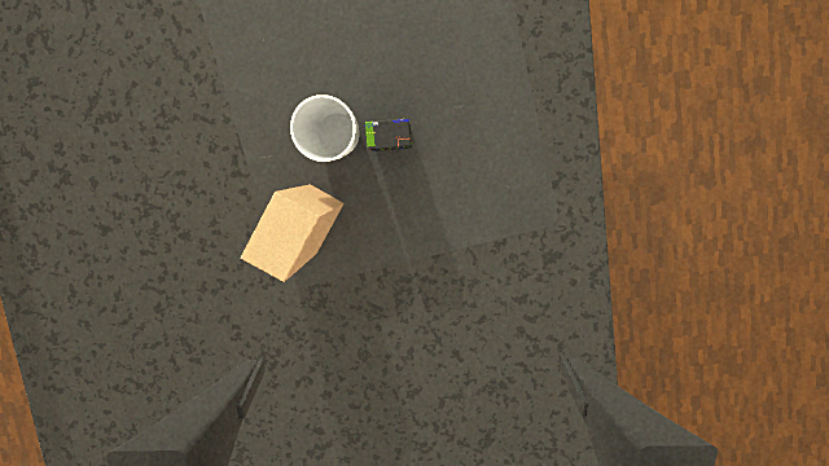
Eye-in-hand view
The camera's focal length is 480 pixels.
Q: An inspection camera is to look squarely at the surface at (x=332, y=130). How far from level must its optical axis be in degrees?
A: Approximately 90°
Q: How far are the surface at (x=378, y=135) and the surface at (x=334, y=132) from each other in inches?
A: Approximately 3.0 inches
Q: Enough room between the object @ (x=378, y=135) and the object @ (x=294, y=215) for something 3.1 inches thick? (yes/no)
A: No
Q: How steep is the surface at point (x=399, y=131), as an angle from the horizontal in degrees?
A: Approximately 0°
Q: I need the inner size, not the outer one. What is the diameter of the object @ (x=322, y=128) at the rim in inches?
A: Approximately 1.7 inches
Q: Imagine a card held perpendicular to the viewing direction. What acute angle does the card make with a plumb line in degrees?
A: Approximately 82°
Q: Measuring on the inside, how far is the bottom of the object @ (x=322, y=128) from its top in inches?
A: Approximately 2.5 inches
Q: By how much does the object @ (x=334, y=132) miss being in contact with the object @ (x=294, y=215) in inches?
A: Approximately 1.1 inches
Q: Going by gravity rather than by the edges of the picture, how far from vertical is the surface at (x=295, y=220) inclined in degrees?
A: Approximately 90°
